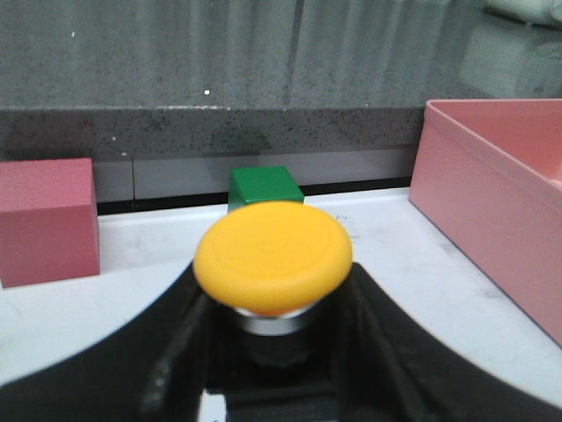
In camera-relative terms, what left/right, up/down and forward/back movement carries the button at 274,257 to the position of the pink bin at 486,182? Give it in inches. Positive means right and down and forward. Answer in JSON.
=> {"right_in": 6.3, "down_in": -0.9, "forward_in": 9.3}
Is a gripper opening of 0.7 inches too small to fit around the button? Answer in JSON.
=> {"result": true}
